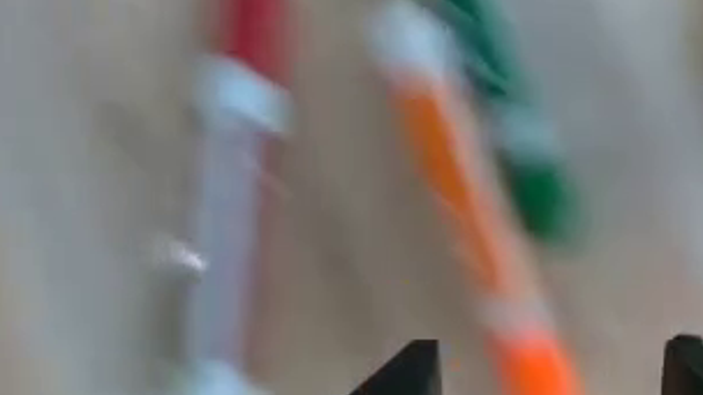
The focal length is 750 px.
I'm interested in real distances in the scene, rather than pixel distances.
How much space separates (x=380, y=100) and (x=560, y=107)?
5.5 cm

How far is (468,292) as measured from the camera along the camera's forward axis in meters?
0.219

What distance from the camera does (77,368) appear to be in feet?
0.696

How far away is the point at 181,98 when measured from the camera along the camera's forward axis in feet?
0.717

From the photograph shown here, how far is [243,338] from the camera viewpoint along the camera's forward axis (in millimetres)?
215

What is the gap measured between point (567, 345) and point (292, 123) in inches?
4.09

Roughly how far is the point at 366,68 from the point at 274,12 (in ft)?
0.095

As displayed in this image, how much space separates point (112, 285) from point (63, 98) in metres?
0.051

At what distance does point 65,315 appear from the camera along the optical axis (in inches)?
8.38

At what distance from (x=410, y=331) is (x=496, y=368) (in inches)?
1.11

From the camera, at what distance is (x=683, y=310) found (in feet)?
0.729

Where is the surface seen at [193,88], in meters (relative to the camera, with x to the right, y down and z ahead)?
(-0.041, -0.029, 0.219)

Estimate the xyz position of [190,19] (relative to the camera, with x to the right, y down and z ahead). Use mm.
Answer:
(-42, -48, 220)

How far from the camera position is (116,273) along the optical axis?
214 millimetres

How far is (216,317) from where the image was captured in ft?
0.705

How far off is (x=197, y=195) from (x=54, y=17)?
0.191 ft

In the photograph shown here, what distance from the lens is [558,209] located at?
0.717ft

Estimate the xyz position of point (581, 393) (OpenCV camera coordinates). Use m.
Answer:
(0.070, 0.060, 0.219)
